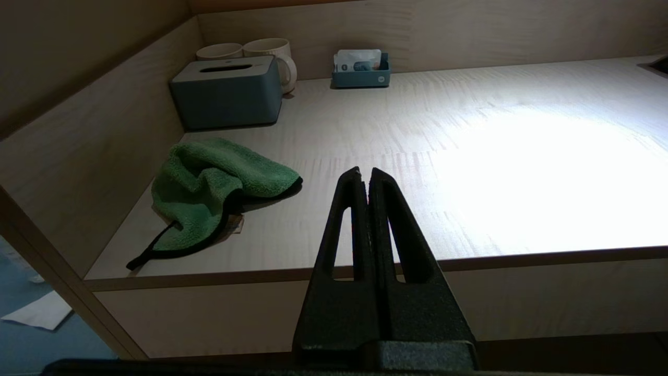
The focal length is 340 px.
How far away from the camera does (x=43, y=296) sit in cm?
60.6

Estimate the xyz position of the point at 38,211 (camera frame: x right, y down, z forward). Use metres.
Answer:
(-0.264, 0.018, 0.298)

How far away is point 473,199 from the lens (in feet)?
1.314

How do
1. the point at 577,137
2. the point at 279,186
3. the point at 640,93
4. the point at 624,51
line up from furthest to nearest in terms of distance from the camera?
1. the point at 624,51
2. the point at 640,93
3. the point at 577,137
4. the point at 279,186

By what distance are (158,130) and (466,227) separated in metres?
0.449

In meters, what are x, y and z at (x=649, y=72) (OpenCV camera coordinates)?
(0.614, -0.231, 0.653)

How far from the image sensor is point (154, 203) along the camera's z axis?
438 millimetres

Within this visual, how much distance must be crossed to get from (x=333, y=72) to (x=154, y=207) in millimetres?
427

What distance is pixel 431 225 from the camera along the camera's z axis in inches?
14.61

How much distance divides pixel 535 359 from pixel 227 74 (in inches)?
23.66

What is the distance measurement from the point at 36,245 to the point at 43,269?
3.4 cm

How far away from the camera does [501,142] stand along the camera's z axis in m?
0.494

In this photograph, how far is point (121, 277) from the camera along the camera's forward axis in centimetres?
34.3

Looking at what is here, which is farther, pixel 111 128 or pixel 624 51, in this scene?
pixel 624 51

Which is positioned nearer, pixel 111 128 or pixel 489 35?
pixel 111 128

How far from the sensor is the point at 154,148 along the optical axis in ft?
1.604

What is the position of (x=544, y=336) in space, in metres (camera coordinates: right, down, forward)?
(0.266, 0.183, 0.424)

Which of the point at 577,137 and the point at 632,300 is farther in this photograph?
the point at 577,137

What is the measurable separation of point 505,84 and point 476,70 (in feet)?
0.295

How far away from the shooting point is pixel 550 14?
673mm

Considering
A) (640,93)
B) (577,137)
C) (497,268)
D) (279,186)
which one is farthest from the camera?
(640,93)

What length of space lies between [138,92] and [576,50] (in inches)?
33.29

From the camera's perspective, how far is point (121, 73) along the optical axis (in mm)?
425
